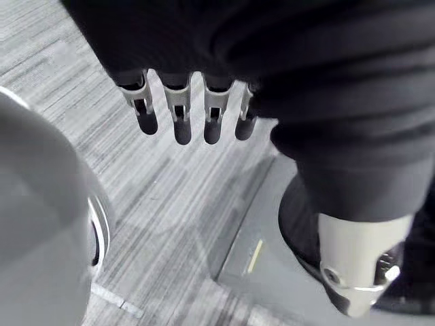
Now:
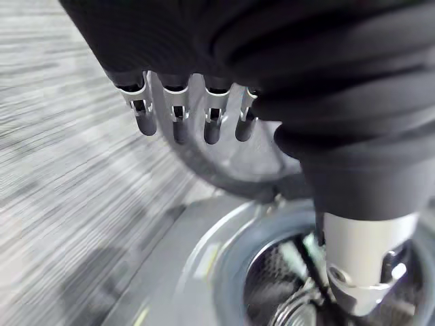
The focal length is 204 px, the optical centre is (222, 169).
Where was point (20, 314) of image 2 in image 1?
[168, 270]
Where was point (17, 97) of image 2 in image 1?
hidden
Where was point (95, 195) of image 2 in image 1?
[199, 189]
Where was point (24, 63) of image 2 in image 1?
hidden
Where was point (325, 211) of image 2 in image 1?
on the gripper
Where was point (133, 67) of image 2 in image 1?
on the gripper
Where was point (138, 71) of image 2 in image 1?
on the gripper
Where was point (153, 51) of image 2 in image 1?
on the gripper
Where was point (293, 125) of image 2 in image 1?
on the gripper
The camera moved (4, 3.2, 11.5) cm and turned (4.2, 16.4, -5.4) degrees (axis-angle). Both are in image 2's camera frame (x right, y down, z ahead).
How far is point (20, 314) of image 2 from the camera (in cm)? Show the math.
Match in image 1: (168, 270)
Lens distortion: too large to triangulate
Estimated depth ≈ 36.1 cm
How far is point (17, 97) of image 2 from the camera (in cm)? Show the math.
Match in image 1: hidden, so can't triangulate
Estimated depth ≈ 43.1 cm
